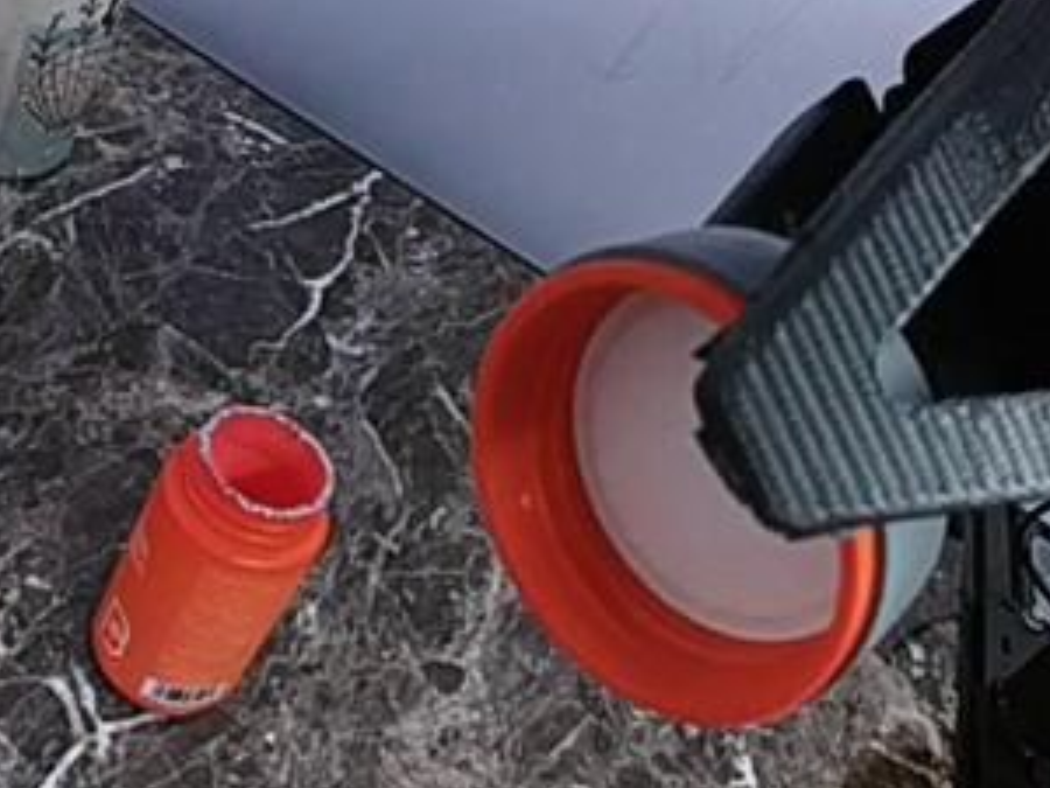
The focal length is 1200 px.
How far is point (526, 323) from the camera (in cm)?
12.4
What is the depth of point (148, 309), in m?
0.50
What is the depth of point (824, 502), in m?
0.10
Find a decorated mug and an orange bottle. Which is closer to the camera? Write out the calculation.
Decorated mug: pixel (15, 26), depth ~ 45.5 cm
Orange bottle: pixel (232, 534), depth ~ 31.8 cm
Compare the depths: 31.8 < 45.5
Closer to the camera: orange bottle
